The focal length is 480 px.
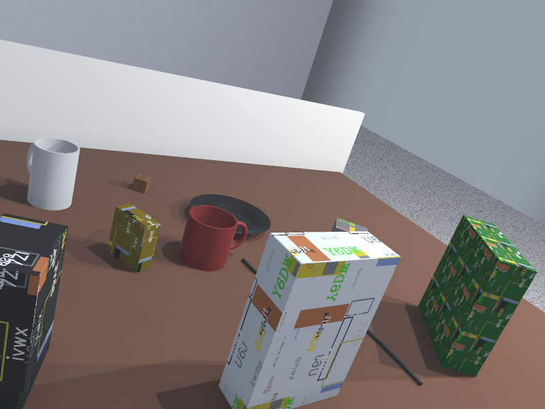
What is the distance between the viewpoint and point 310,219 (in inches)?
46.18

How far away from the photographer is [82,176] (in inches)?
39.61

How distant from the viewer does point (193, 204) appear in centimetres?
100.4

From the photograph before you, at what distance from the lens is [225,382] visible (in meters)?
0.578

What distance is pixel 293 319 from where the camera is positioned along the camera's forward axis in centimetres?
50.7

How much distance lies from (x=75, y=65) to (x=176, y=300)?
629 millimetres

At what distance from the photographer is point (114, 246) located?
0.770 m

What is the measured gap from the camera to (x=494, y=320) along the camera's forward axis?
2.407 ft

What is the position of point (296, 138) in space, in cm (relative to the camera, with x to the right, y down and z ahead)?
(7.1, -20.1, 146.8)

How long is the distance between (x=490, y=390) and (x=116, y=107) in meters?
0.962

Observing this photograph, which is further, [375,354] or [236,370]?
[375,354]

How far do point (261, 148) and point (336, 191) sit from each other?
25.7 cm

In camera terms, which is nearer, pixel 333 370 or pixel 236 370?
pixel 236 370

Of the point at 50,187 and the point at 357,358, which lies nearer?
the point at 357,358

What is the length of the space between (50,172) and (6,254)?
42.2 cm

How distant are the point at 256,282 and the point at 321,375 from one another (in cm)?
15.9

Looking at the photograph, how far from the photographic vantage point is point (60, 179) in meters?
0.831

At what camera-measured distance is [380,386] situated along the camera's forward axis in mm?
682

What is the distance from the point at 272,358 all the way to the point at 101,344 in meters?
0.223

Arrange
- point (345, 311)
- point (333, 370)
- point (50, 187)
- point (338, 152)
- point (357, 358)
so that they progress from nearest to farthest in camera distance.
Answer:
point (345, 311)
point (333, 370)
point (357, 358)
point (50, 187)
point (338, 152)

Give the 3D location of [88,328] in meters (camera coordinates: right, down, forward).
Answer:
(-0.232, 0.157, 0.613)

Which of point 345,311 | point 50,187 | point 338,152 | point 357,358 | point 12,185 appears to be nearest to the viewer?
point 345,311

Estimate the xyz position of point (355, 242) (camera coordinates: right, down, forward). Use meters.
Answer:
(0.095, 0.043, 0.556)
